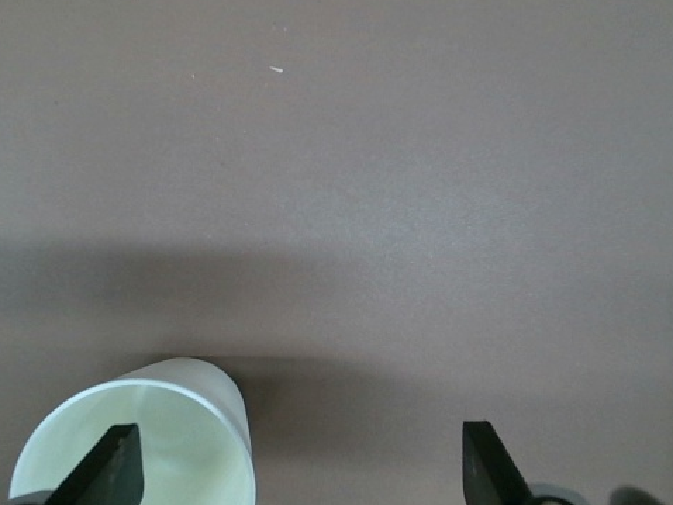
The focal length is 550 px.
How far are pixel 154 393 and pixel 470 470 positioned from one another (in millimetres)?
164

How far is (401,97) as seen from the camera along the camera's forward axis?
0.856 ft

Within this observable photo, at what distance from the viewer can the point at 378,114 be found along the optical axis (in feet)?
0.853

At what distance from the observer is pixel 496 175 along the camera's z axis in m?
0.264

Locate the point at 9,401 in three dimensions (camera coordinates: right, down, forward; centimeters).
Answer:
(-14.9, 6.8, 24.9)

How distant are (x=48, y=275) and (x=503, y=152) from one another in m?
0.223

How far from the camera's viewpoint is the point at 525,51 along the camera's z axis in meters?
0.265

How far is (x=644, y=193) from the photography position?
268 millimetres

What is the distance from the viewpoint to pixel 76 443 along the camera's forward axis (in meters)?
0.185

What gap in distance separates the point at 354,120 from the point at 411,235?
0.203 feet

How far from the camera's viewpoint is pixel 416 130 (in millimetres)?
261

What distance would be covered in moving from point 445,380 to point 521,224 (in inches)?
3.30

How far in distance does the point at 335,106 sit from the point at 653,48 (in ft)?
0.539

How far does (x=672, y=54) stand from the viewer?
0.269 m

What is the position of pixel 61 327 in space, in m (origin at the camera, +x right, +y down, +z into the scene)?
(-0.126, 0.034, 0.251)

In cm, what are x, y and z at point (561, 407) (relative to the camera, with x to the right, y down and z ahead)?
(10.9, 7.5, 26.6)

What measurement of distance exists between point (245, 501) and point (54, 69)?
20.8 centimetres

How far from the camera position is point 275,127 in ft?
0.843
